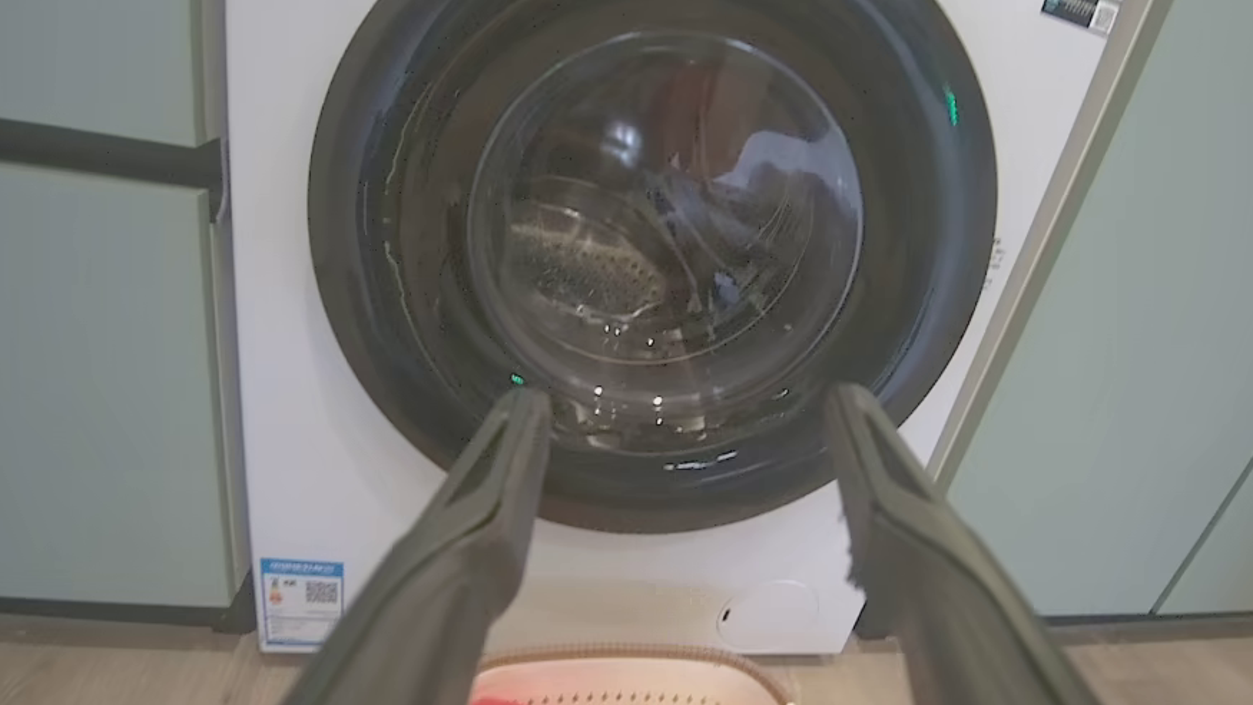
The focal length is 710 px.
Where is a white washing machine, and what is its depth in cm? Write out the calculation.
Position in the image: (659, 69)
Opposite edges: (234, 240), (1020, 240)
Span in the image = 1020 - 234 = 786 px
Real span ≈ 59.4 cm
Distance = focal length * real span / span in the image = 710 * 59.4 / 786 = 53.7 cm
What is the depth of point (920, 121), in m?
0.498
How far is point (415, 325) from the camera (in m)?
0.508
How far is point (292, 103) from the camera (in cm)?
44.3
